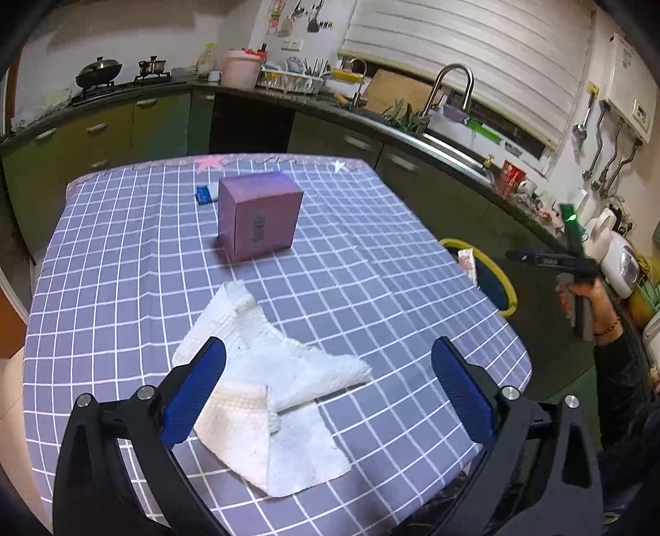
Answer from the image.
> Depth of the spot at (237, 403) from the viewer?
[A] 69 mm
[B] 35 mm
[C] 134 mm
C
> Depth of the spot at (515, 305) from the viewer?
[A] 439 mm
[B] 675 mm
A
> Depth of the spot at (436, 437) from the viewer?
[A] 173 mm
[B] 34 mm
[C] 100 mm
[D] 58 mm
A
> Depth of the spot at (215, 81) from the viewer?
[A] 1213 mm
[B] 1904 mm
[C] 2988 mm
A
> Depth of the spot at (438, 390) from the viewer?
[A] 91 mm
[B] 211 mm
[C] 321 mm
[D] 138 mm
B
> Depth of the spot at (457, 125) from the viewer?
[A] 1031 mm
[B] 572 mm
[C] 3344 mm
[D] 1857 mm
A
